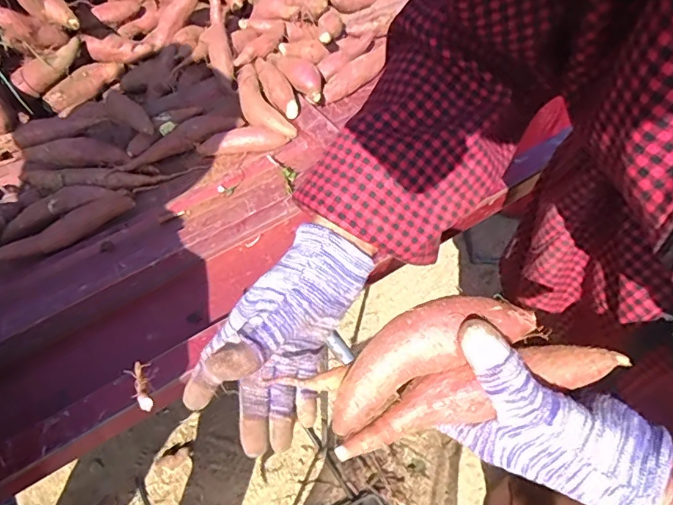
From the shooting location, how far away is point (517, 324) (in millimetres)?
307

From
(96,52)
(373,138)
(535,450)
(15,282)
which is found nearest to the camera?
(535,450)

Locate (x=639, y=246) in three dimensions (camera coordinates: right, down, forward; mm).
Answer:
(223, -4, 383)

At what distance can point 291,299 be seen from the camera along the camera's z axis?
0.982 ft

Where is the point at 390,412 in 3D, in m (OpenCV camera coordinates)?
(0.032, 0.097, 0.300)

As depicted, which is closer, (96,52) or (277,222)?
(277,222)

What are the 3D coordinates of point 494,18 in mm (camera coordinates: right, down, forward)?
(90, -135, 289)

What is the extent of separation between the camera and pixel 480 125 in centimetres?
32.8

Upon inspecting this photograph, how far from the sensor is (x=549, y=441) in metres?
0.270

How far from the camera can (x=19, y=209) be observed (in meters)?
0.677

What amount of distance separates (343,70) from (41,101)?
20.89 inches

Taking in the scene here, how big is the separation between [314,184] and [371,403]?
0.491 feet

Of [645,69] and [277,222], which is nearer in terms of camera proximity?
[645,69]

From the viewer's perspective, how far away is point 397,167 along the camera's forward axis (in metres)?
0.324

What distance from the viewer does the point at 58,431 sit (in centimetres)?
47.2

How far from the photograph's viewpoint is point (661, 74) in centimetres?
20.6

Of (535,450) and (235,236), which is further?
(235,236)

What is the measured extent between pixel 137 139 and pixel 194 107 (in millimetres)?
120

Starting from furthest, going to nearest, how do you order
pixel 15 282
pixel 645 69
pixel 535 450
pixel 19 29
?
pixel 19 29, pixel 15 282, pixel 535 450, pixel 645 69

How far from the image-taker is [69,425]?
0.476 m

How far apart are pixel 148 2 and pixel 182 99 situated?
249mm

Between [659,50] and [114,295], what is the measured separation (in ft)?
1.906

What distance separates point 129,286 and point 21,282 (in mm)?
163
